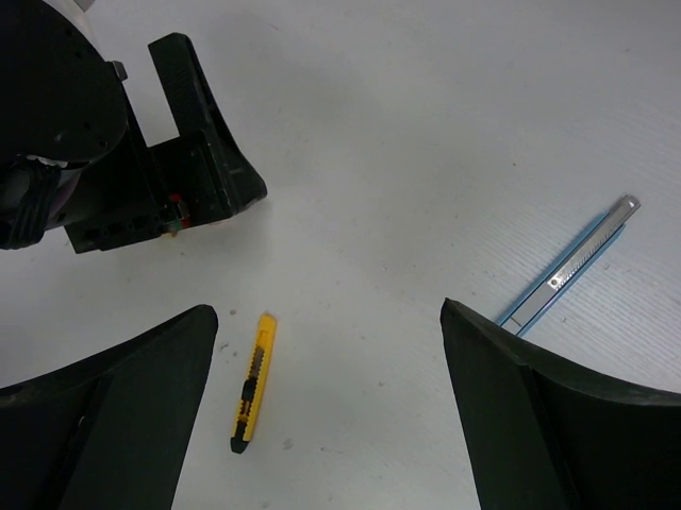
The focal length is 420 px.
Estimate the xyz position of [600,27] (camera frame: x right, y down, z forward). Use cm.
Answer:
(18.6, -16.7, 30.0)

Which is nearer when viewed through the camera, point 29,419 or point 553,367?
point 29,419

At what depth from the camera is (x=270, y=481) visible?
0.30 meters

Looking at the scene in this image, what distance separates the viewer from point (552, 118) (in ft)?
0.98

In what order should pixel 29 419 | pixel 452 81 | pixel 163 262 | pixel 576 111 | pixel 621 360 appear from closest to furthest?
pixel 29 419
pixel 621 360
pixel 576 111
pixel 452 81
pixel 163 262

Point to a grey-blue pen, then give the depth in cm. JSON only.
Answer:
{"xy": [569, 266], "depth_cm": 27.3}

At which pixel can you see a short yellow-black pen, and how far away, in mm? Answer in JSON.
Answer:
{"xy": [253, 383], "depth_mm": 312}

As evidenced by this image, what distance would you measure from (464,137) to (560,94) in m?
0.07

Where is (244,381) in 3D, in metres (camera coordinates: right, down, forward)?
(-0.075, 0.095, 0.322)

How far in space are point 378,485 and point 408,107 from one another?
0.28m

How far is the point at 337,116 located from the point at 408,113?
0.186 ft

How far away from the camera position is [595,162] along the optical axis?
0.937 feet

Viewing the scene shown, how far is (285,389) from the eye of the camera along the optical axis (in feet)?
1.03

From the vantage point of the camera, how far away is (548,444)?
7.1 centimetres

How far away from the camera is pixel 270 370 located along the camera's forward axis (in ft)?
1.05

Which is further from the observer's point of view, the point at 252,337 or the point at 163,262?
the point at 163,262

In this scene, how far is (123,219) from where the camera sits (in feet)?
0.77

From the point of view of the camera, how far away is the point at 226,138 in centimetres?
26.3

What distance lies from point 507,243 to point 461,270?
0.04 meters
